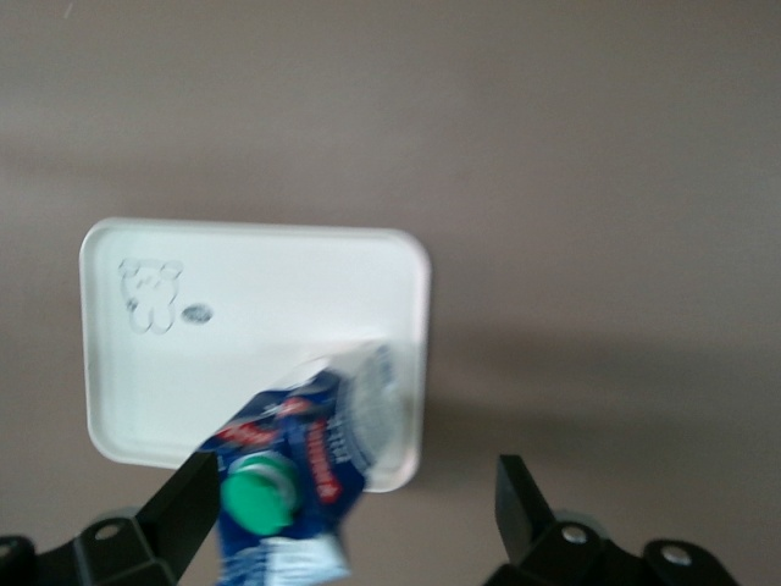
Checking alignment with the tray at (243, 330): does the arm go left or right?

Left!

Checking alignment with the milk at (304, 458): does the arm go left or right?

Left!

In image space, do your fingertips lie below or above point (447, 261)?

The fingertips appear below point (447, 261) in the photo.

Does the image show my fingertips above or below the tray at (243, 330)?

The fingertips appear below the tray at (243, 330) in the image.

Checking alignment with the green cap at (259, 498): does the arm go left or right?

Left!

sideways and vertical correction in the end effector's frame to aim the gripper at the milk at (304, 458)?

You'd move 0.029 m to the left and 0.021 m down.

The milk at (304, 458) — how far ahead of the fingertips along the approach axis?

I'd say 0.049 m.

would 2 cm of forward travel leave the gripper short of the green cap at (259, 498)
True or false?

true

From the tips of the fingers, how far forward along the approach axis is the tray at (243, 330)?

Roughly 0.246 m.

